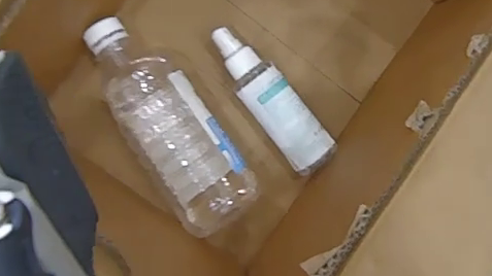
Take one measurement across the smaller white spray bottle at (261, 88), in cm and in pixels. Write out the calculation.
True span ≈ 13.7 cm
Opposite edges: (216, 30), (319, 163)
Span in pixels = √((319 - 216)² + (163 - 30)²) = 168 px
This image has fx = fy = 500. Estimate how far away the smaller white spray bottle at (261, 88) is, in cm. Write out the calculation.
Depth = focal length × true span / span in pixels = 500 × 13.7 / 168 = 40.8 cm
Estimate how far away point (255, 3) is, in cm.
43.6
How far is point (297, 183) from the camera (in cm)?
43.2
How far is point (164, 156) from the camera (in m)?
0.38
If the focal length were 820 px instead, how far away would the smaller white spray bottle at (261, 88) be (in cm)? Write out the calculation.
Depth = focal length × true span / span in pixels = 820 × 13.7 / 168 = 66.9 cm
